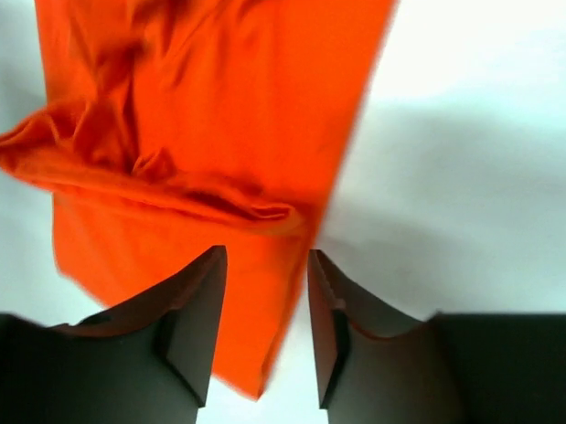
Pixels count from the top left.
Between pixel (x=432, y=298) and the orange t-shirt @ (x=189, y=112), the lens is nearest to pixel (x=432, y=298).
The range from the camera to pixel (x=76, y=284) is 13 in.
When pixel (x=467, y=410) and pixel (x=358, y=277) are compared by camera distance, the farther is pixel (x=358, y=277).
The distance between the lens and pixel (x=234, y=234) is 9 in.
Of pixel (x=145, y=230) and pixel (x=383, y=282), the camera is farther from pixel (x=145, y=230).
